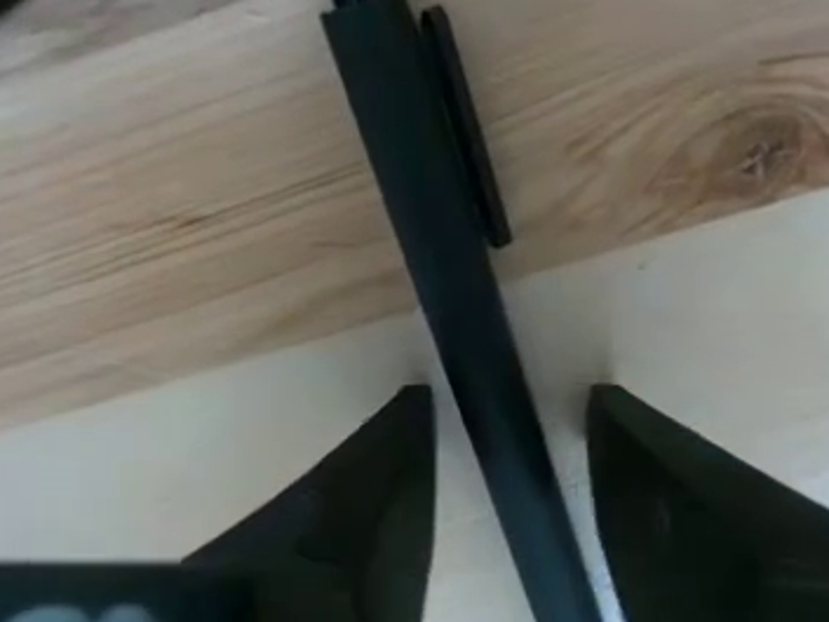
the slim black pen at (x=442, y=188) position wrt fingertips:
1.1 centimeters to the left, then 3.7 centimeters up, then 1.4 centimeters back
